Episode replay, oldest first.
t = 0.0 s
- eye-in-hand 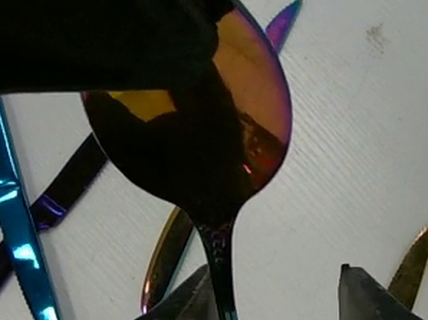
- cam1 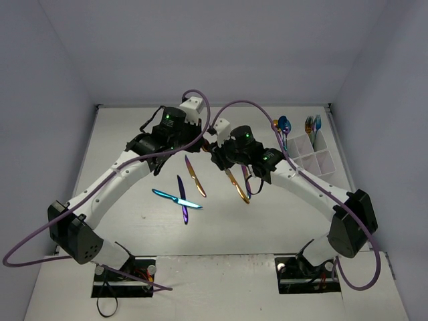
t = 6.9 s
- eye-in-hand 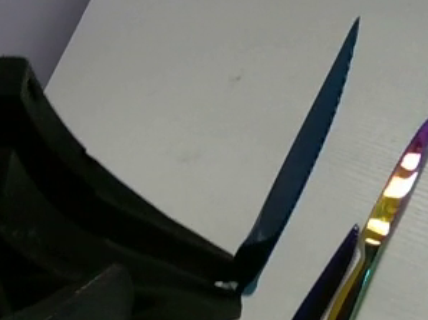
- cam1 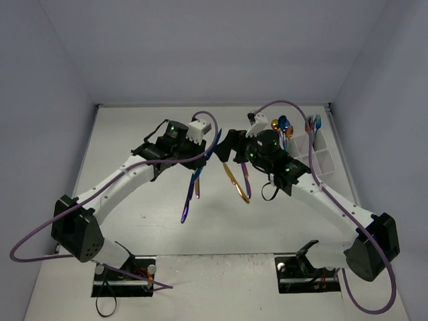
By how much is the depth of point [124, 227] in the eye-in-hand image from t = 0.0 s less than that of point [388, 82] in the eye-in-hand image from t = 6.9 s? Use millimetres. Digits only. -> 90
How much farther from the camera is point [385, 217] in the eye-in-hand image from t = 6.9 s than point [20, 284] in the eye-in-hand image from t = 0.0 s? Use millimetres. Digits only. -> 56
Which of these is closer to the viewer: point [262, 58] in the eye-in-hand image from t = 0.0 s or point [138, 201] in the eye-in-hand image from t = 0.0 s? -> point [262, 58] in the eye-in-hand image from t = 0.0 s
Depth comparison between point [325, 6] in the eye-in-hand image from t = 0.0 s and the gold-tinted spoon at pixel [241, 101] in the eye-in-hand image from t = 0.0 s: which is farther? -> point [325, 6] in the eye-in-hand image from t = 0.0 s
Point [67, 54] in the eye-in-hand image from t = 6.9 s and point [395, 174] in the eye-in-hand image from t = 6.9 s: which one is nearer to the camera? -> point [395, 174] in the eye-in-hand image from t = 6.9 s
